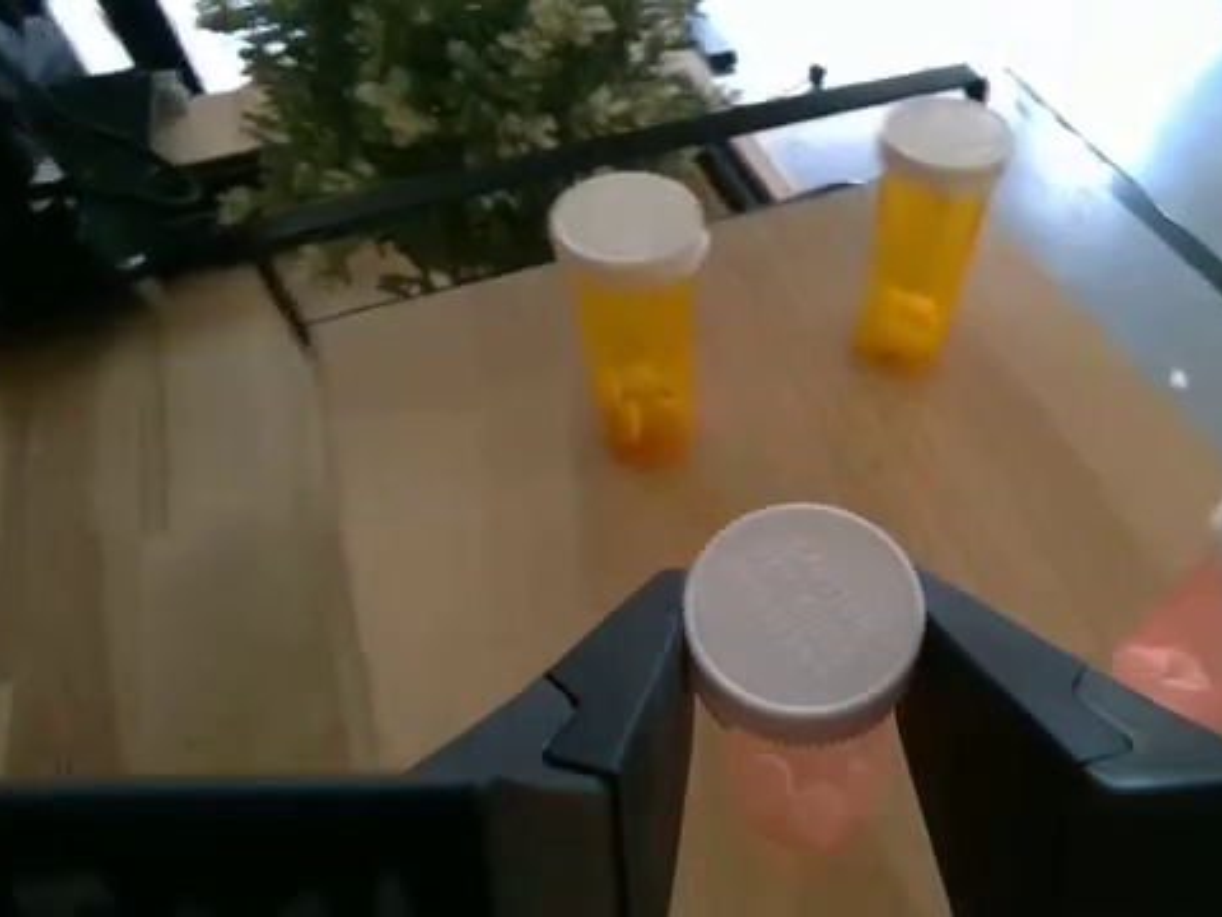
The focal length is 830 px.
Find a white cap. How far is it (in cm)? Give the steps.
Pixel: (805, 612)
Edges: (804, 503), (804, 745)
Span in the image = 745 - 503 = 242 px
Actual span ≈ 2.7 cm
Distance from the camera = focal length * actual span / span in the image = 830 * 2.7 / 242 = 9.3 cm
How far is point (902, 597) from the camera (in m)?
0.091
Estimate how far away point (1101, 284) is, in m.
1.672
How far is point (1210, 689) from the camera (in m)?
0.134
